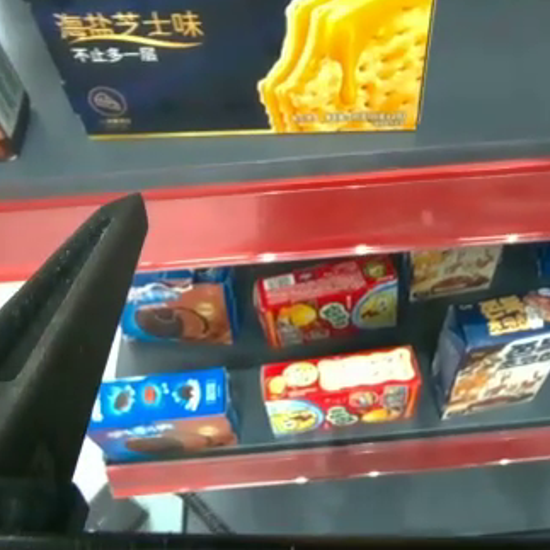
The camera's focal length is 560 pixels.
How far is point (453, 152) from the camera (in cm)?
26.1
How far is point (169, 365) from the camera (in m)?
0.643
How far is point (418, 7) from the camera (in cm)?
21.9
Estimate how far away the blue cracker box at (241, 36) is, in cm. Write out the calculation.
True span ≈ 15.8 cm
Endpoints: (45, 36), (428, 36)
Apparent span = 428 - 45 = 383 px
Depth = focal length · true span / apparent span = 560 · 15.8 / 383 = 23.1 cm
